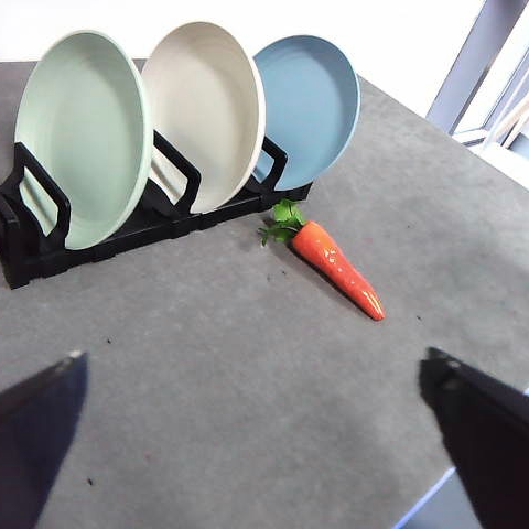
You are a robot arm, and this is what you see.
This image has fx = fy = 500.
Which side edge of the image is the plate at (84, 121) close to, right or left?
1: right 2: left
2
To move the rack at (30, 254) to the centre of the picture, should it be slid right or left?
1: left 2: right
2
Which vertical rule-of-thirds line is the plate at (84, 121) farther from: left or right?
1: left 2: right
2
